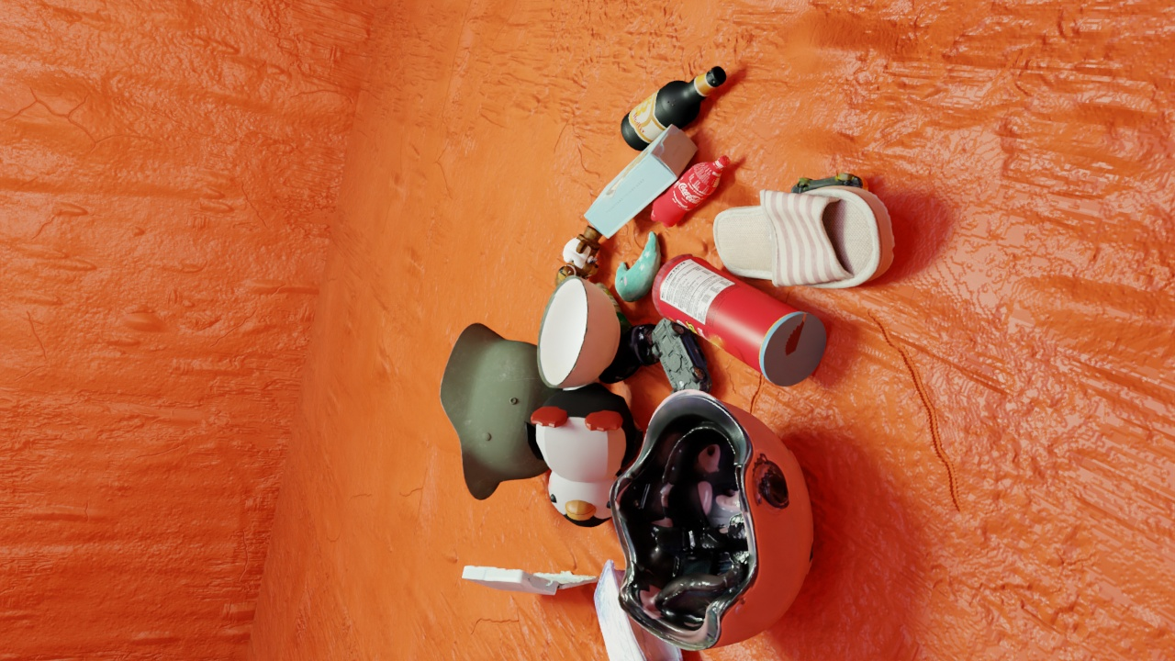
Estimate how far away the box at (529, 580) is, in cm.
122.7
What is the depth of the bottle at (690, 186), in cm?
107.4
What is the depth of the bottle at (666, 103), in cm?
111.1
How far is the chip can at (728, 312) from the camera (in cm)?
94.3
